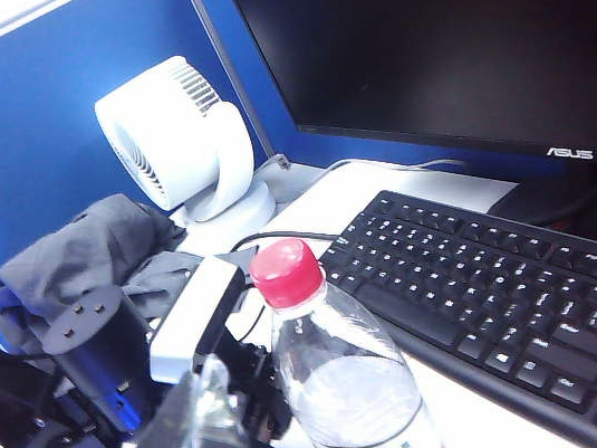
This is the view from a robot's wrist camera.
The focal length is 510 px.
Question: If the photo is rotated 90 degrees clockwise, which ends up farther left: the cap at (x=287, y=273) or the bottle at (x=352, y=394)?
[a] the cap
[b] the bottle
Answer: b

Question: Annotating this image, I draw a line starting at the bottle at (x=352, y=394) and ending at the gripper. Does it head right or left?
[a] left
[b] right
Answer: a

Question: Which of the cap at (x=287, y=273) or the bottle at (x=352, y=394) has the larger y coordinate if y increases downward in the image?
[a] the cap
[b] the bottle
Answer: b

